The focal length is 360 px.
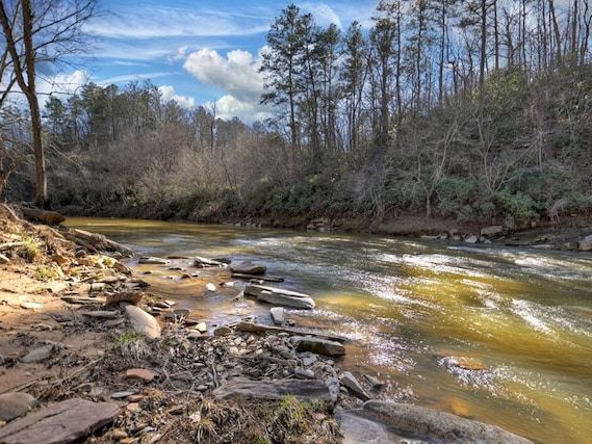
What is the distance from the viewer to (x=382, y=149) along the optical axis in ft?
78.0

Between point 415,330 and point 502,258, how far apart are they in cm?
786

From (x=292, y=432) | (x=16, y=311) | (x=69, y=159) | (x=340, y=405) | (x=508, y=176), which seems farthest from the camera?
(x=508, y=176)

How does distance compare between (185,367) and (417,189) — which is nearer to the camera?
(185,367)

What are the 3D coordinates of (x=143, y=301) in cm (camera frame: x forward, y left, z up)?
(557, 235, -121)

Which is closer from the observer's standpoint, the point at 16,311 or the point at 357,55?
the point at 16,311

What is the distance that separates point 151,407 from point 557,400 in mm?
3539

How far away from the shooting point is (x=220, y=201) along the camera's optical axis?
95.6 feet

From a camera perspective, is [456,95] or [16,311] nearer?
[16,311]

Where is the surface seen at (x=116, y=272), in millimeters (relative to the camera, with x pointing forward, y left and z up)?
(7104, 3520, -997)

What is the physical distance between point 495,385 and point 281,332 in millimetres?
2459

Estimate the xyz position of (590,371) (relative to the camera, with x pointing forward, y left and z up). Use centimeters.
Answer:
(387, -322, -164)

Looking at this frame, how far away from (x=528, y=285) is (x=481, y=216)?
957 centimetres

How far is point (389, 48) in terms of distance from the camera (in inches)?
1017

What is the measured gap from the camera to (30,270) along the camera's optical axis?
237 inches

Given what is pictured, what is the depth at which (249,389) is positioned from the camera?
9.50 feet

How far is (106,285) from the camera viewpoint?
6.16 meters

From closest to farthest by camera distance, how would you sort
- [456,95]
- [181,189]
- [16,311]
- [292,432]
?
[292,432] → [16,311] → [456,95] → [181,189]

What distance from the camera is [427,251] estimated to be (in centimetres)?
1280

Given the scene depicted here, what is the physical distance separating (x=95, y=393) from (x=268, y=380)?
133cm

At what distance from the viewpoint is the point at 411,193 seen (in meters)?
18.8

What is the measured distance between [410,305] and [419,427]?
3766 millimetres

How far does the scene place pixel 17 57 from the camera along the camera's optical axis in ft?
28.6
